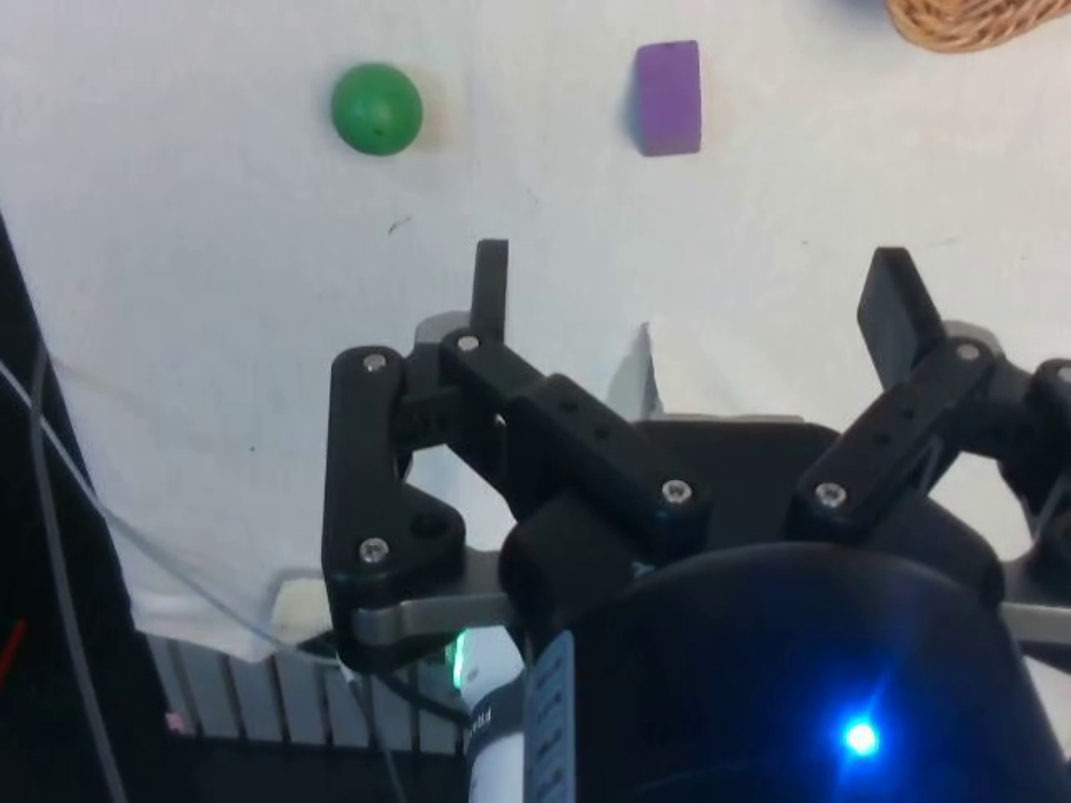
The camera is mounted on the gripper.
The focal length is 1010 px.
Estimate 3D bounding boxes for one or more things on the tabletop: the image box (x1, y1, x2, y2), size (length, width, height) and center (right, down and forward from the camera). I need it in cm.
1. green ball: [331, 64, 423, 156], [4.0, 3.4, 3.9], [-7.4, -14.5, 49.5] cm
2. purple block: [636, 40, 701, 156], [4.7, 3.0, 3.0], [6.4, -14.3, 49.1] cm

